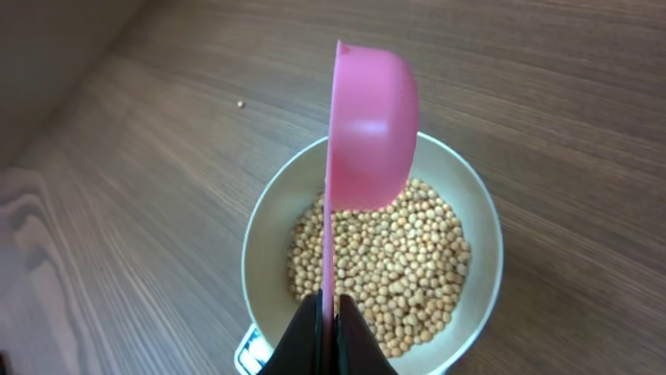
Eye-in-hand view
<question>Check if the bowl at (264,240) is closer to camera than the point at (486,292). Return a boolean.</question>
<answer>False</answer>
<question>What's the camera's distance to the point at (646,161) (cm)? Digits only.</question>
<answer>25.3</answer>
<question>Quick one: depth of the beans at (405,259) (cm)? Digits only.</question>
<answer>24.2</answer>
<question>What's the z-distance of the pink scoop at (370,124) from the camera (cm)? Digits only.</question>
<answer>11.8</answer>
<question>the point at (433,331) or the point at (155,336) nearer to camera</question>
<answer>point at (433,331)</answer>
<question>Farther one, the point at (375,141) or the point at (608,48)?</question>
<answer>point at (608,48)</answer>
